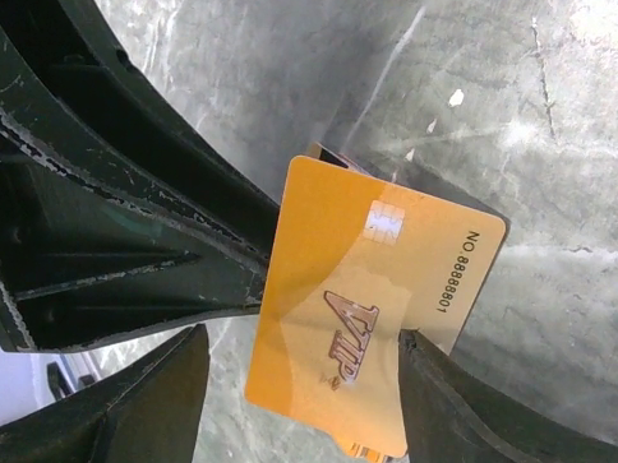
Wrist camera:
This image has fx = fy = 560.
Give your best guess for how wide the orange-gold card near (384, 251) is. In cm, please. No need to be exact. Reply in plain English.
5 cm or so.

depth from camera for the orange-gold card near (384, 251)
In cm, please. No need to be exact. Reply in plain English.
Close to 14 cm.

